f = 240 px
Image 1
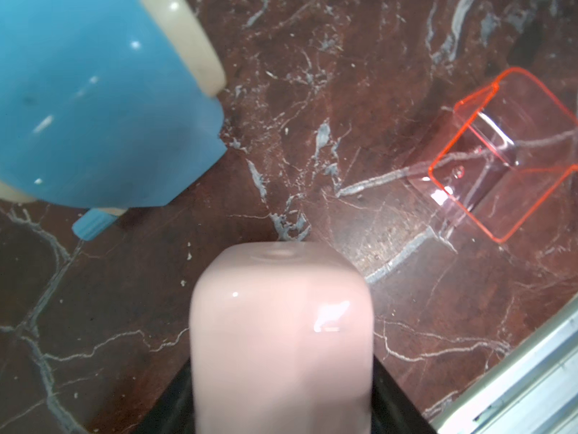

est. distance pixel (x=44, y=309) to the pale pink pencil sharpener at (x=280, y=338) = 168 mm
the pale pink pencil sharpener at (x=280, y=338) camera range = 69 mm
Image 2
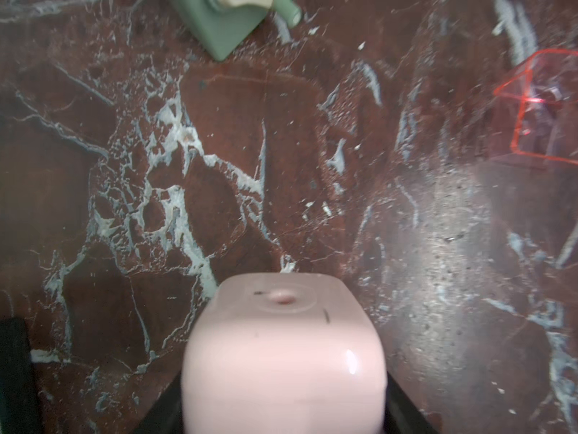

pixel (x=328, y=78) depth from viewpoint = 194 mm
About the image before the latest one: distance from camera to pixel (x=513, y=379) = 166 mm
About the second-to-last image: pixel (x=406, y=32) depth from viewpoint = 163 mm
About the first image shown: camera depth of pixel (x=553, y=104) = 169 mm
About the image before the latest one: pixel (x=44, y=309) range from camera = 145 mm
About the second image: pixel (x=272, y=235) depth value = 195 mm
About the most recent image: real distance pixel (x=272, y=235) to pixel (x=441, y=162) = 140 mm
